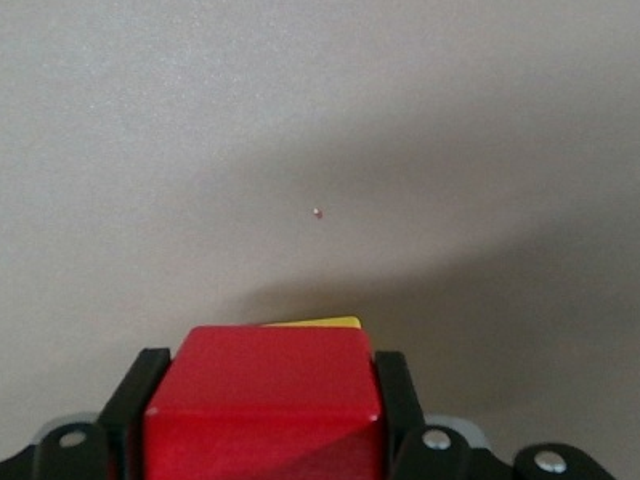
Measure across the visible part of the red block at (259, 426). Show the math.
Real size: about 4.8 cm
Edge pixels: (141, 426), (385, 426)
Size in the image = 385 - 141 = 244 px
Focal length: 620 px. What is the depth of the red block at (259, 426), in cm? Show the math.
Depth = focal length * real size / size in the image = 620 * 4.8 / 244 = 12.2 cm
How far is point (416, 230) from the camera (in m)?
0.235
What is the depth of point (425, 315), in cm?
23.8
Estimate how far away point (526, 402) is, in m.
0.240
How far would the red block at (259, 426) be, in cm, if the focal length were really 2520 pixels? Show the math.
Depth = focal length * real size / size in the image = 2520 * 4.8 / 244 = 49.6 cm
